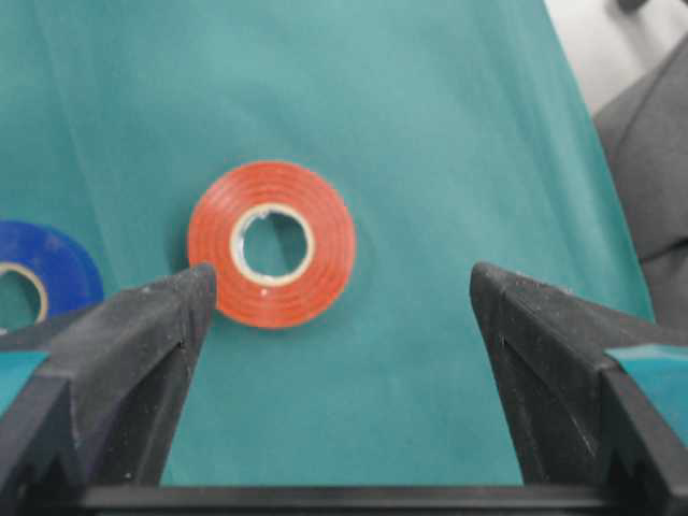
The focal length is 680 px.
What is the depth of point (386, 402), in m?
0.330
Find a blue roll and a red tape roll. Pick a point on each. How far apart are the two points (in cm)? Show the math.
Blue roll: at (41, 253), depth ~ 30.9 cm
Red tape roll: at (252, 190), depth ~ 31.2 cm
Gap across the image ~ 9.9 cm
Depth gap = 31.2 - 30.9 = 0.3 cm
Straight-line distance = sqrt(gap across the image**2 + depth gap**2) = sqrt(9.9**2 + 0.3**2) = 9.9 cm
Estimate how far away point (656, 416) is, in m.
0.089
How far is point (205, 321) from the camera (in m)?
0.157
